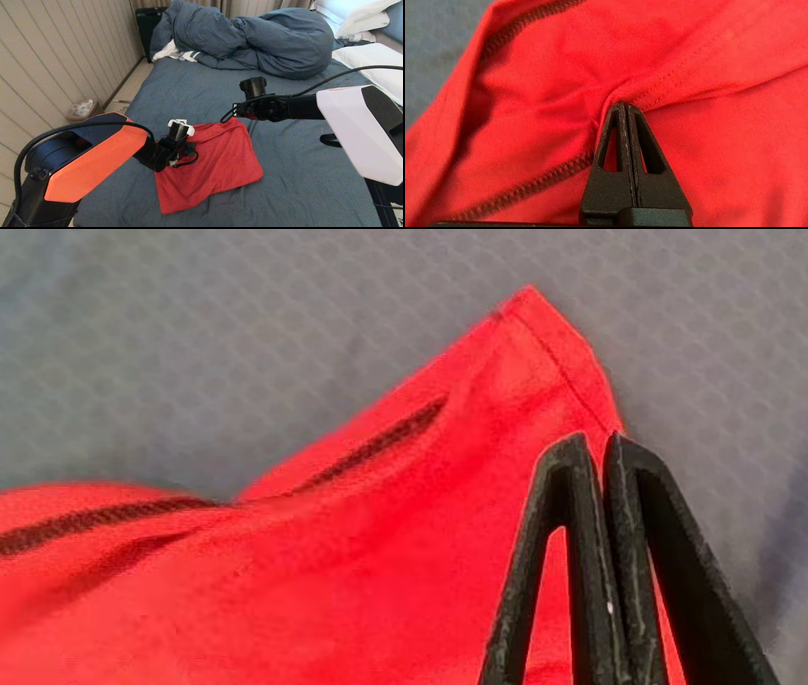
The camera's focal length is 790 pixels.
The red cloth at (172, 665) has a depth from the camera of 19.8 cm.
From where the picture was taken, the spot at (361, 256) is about 24.2 cm away.
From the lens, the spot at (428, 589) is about 20.2 cm away.
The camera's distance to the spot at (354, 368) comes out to 23.8 cm.
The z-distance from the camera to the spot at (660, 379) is 22.3 cm.
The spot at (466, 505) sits 22.2 cm from the camera.
